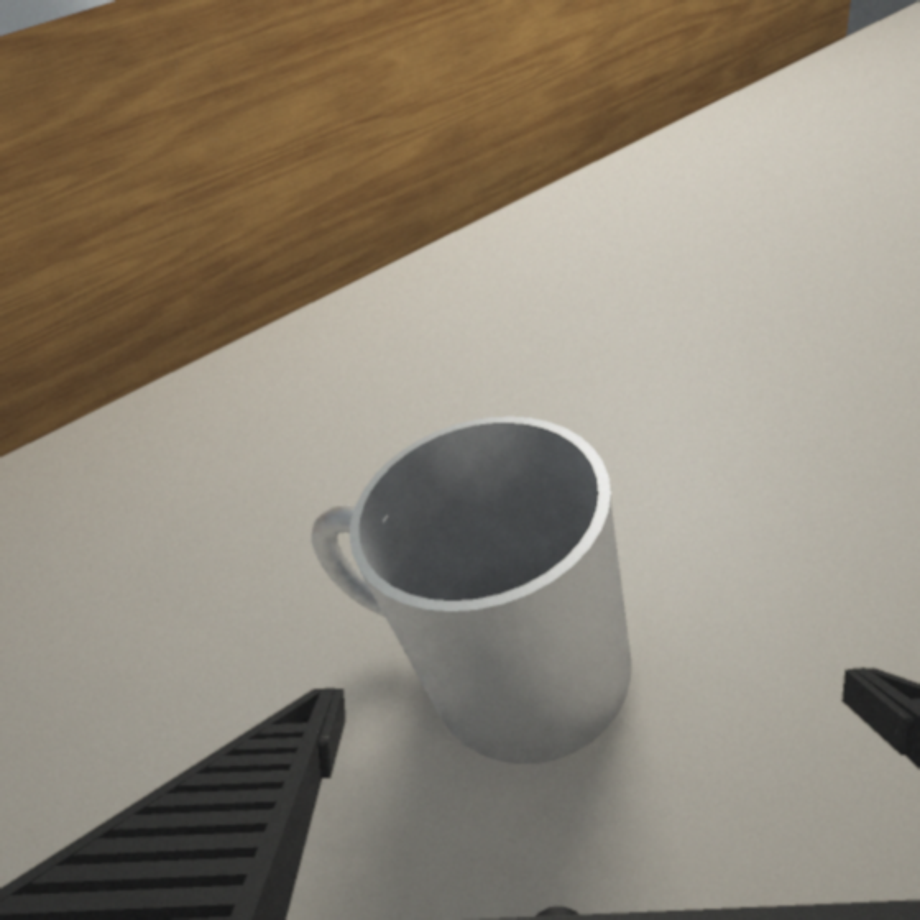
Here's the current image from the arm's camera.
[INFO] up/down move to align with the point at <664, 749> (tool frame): down 7.4cm
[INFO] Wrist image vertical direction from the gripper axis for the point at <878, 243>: up
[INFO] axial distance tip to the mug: 14.4cm
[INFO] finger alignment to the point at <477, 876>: left 1.7cm and down 10.4cm
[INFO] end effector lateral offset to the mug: left 1.0cm
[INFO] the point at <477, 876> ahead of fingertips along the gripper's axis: 6.7cm
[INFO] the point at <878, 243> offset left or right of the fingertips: right 26.2cm
